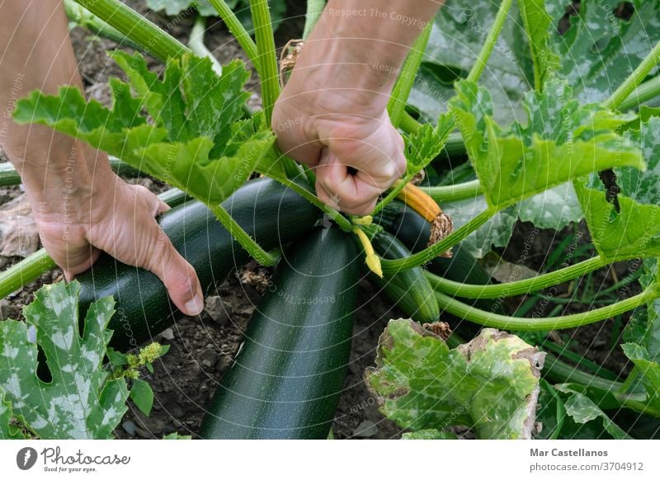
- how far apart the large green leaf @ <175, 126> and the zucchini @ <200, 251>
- 8.9 inches
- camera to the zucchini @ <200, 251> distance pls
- 43.0 inches
